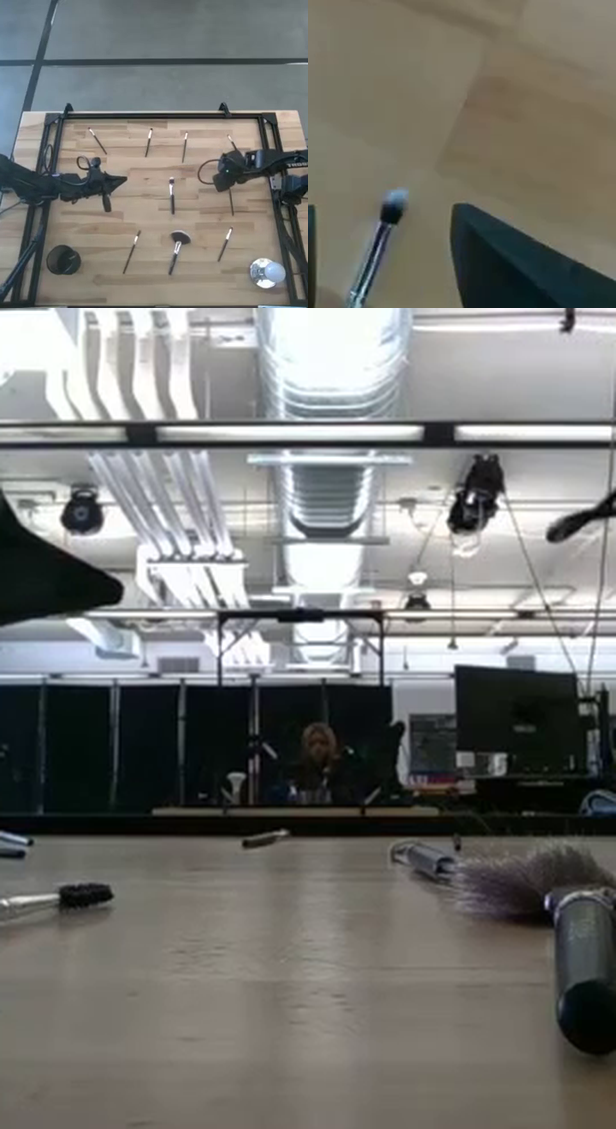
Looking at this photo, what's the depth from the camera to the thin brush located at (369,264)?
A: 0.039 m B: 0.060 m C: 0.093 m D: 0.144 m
D
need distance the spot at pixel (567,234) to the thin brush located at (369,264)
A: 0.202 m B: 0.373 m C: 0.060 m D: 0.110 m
C
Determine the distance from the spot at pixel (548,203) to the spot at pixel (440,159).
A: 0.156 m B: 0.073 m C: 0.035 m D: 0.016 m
C
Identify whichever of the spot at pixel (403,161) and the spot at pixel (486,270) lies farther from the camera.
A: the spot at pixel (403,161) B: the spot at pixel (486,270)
A
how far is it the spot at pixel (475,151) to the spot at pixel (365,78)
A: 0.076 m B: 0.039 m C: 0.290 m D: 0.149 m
B
